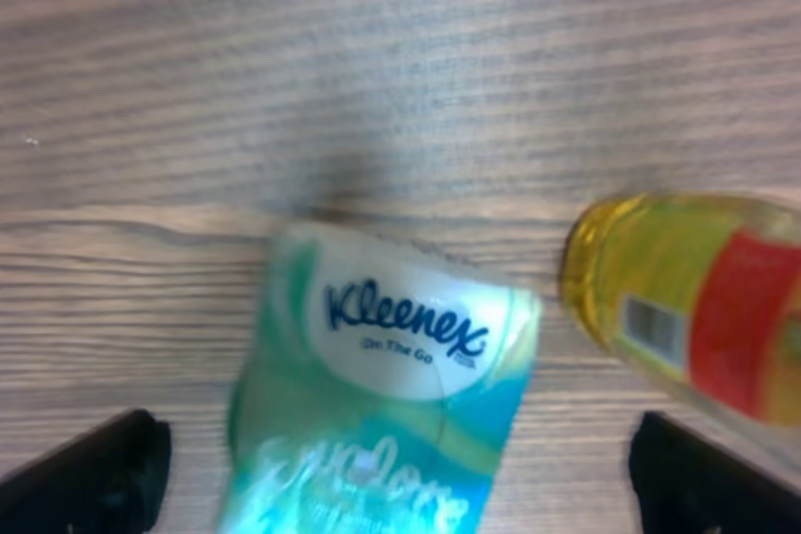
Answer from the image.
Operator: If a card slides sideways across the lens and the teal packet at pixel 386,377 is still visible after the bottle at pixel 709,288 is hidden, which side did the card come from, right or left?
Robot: right
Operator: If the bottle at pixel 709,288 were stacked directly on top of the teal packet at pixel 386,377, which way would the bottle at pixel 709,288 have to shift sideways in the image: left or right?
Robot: left
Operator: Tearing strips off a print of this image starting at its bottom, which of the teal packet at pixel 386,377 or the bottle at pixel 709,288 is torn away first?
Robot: the teal packet
